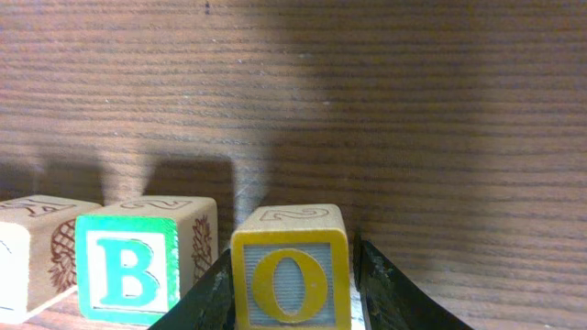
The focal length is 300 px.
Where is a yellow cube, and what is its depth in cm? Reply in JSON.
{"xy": [288, 244], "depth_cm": 7.8}
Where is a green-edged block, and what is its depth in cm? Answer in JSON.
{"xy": [127, 255], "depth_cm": 8.0}
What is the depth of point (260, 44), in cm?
10.3
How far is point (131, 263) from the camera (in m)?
0.080
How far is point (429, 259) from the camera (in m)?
0.101
